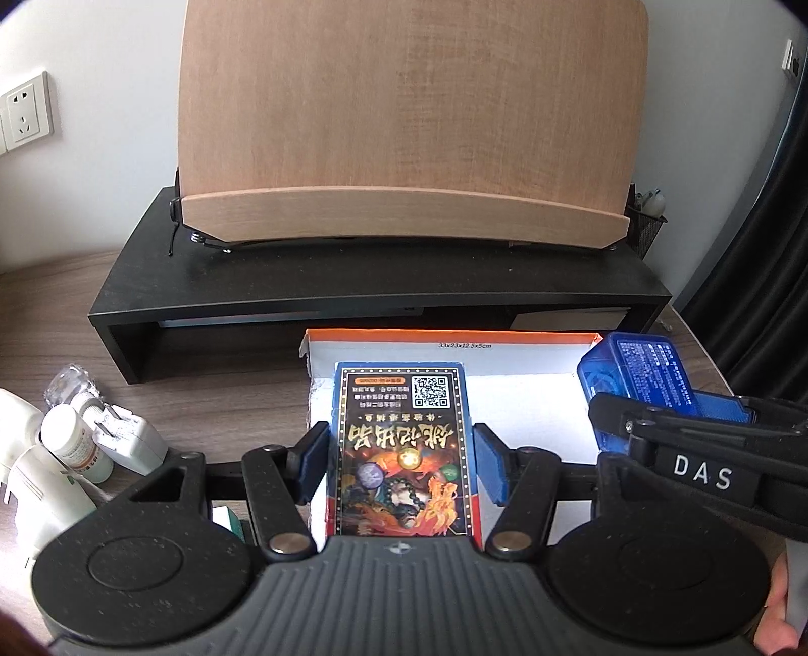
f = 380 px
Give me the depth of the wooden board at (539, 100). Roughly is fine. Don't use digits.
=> Two hundred thirty-six millimetres
